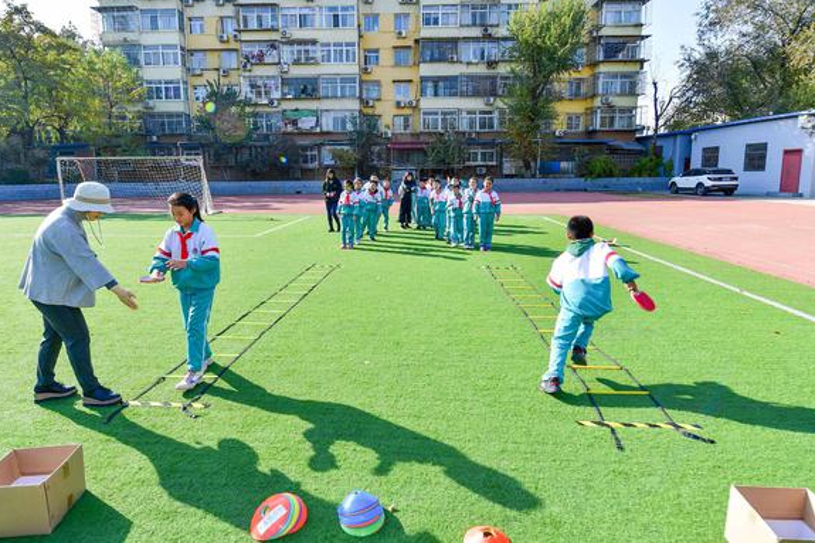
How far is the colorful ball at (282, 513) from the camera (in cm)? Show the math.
Edge pixels: (251, 517), (308, 516)
Real size ≈ 32.0 cm
Apparent size = sqrt((308 - 251)^2 + (517 - 516)^2) = 57 px
Focal length ≈ 470 px
Distance = focal length * real size / apparent size = 470 * 32.0 / 57 = 263.9 cm
